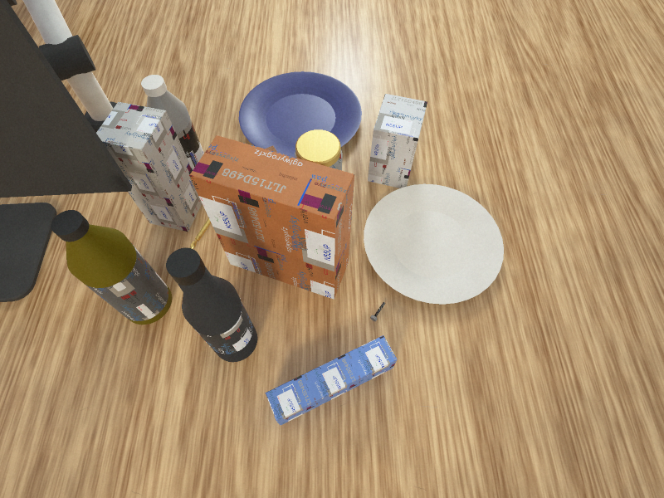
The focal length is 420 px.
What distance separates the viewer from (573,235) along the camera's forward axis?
654mm

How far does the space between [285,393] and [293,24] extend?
79.1cm

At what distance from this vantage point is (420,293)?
59.1cm

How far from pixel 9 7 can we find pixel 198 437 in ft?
1.537

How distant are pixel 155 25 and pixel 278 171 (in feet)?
2.315

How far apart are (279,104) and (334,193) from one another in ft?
1.414

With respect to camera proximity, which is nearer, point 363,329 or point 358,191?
point 363,329

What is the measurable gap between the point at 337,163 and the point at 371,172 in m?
0.112

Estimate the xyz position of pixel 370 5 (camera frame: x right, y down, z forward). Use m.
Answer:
(0.088, -0.558, 0.955)

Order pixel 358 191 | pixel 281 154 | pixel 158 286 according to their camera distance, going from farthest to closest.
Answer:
1. pixel 358 191
2. pixel 158 286
3. pixel 281 154

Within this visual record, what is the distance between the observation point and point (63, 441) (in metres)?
0.510

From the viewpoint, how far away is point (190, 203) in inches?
25.33

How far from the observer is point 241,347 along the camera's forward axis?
0.521 metres

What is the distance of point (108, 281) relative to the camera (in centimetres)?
46.6

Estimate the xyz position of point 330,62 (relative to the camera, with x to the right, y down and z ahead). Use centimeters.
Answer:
(-0.3, -38.3, 85.7)

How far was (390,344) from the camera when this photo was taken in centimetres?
56.9

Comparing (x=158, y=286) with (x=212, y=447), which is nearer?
(x=212, y=447)

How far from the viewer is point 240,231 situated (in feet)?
1.702

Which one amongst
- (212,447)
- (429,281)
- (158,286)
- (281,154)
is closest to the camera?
(281,154)

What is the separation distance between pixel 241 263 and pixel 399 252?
0.775 ft

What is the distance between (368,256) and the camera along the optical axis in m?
0.617

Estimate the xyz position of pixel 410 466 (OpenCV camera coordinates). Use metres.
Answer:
(0.093, 0.259, 0.496)
